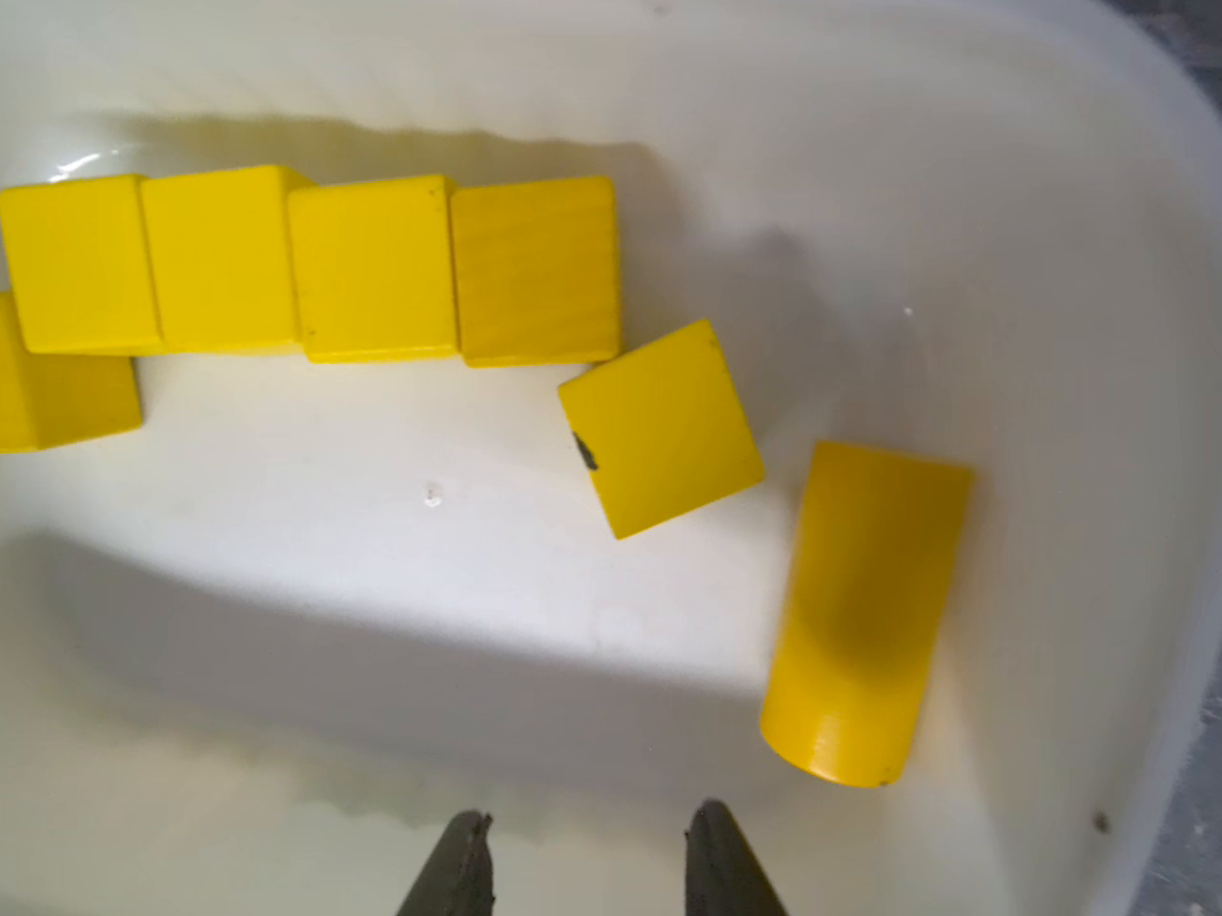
Does nudging the small yellow cube at (656, 415) on its right side, as the camera sees it, move it closer or farther, relative to the yellow cylinder at (885, 502)? Farther
If the arm slides the yellow cylinder at (885, 502) to the left in the image, does that move it toward or away from the small yellow cube at (656, 415)? Toward
